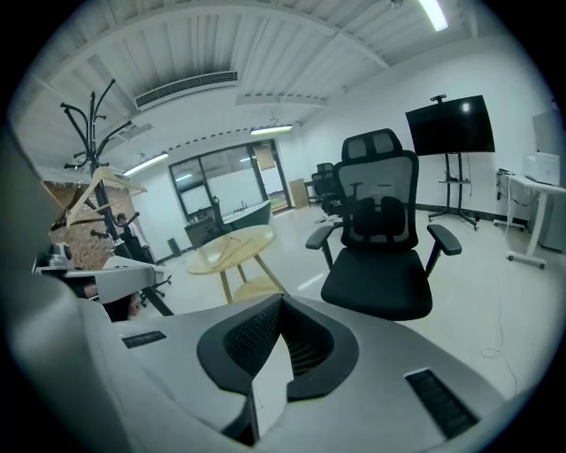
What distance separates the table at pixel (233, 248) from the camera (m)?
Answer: 0.83
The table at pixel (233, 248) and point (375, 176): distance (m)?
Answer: 1.04
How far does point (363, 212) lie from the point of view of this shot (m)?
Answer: 0.87
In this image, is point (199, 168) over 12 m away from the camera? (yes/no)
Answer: No
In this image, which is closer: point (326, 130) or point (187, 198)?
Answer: point (326, 130)
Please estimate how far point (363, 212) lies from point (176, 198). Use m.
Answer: 6.11
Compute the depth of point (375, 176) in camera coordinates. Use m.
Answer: 0.76
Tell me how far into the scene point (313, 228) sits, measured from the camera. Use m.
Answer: 3.62
